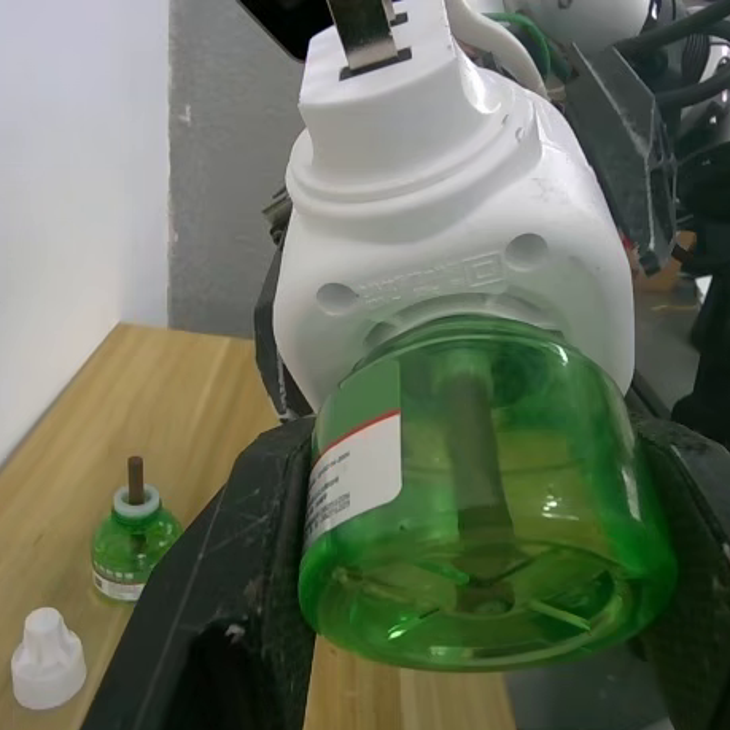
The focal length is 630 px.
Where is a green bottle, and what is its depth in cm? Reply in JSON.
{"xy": [485, 533], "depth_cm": 6.0}
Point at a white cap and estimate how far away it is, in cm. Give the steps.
Pixel: (48, 663)
Edge pixels: (48, 608), (48, 708)
Span in the image = 708 - 608 = 100 px
Actual span: about 4.3 cm
Distance = focal length * actual span / span in the image = 630 * 4.3 / 100 = 27.1 cm
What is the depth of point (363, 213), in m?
0.08
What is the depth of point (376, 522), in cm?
6.2
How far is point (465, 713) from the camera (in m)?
0.30
